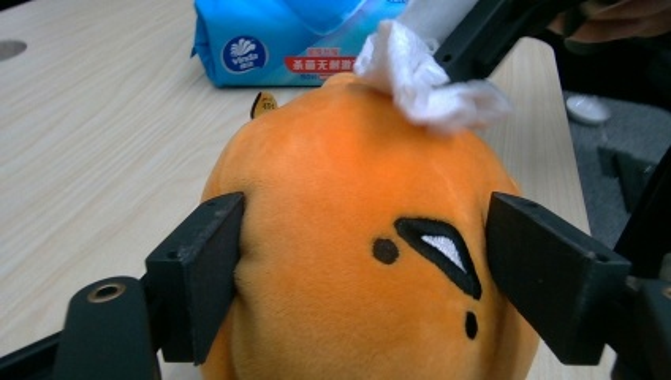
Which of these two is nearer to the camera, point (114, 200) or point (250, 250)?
point (250, 250)

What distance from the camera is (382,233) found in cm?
8.0

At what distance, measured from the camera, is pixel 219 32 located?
10.14 inches

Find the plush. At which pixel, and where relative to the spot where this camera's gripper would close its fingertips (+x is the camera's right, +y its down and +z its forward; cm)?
(355, 238), offset (-0.5, 0.4, -3.4)

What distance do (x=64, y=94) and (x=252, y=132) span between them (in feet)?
0.92

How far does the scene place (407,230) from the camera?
0.265 ft

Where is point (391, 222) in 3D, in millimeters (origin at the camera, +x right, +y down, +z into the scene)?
(13, 8, 81)

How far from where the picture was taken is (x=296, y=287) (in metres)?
0.08

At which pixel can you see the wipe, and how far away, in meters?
[428, 79], 0.100 meters

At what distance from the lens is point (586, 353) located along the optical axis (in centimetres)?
6.7

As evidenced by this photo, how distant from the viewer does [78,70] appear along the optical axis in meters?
0.31

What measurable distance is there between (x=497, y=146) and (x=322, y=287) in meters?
0.22

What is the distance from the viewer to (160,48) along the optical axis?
0.34 metres

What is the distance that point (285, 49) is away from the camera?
0.27m

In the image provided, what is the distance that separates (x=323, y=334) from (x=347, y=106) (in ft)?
0.19

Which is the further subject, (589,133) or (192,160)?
(589,133)

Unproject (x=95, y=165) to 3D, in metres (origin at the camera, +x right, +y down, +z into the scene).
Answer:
(-0.160, -0.017, 0.227)

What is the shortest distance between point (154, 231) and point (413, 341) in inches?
6.67

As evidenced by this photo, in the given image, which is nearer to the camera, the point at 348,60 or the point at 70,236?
the point at 70,236
